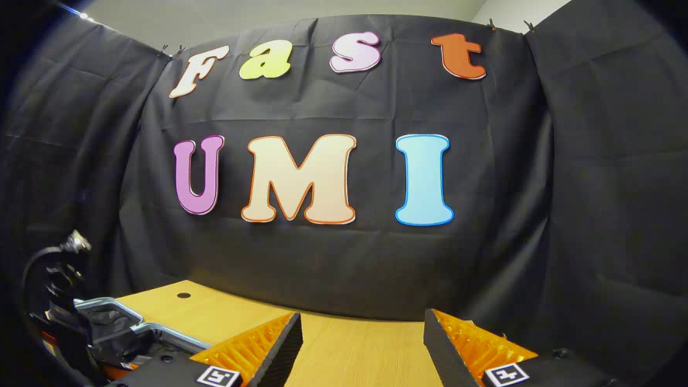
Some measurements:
- Say the depth of point (x=526, y=295). (in centimetres) Answer in a sentence.
- Point (x=526, y=295) lies at roughly 66.5 centimeters from the camera.
- whats closer to the camera point (x=251, y=50) or point (x=217, y=204)
Answer in a sentence.
- Of point (x=251, y=50) and point (x=217, y=204), the one in front from the camera's view is point (x=217, y=204).
- I'd like the distance from the camera to point (x=405, y=249). (in centimetres) Answer in a sentence.
- In this image, the depth of point (x=405, y=249) is roughly 70.3 centimeters.
